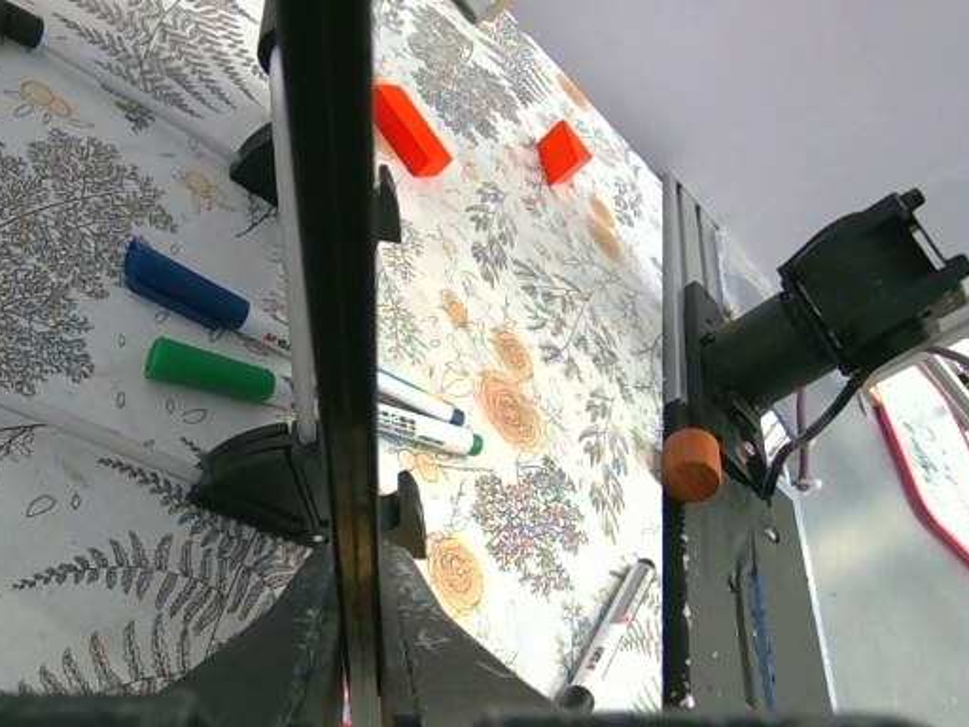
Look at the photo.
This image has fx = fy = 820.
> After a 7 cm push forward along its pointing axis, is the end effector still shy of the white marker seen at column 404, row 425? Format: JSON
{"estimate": true}
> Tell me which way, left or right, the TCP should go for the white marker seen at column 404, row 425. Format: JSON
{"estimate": "right"}
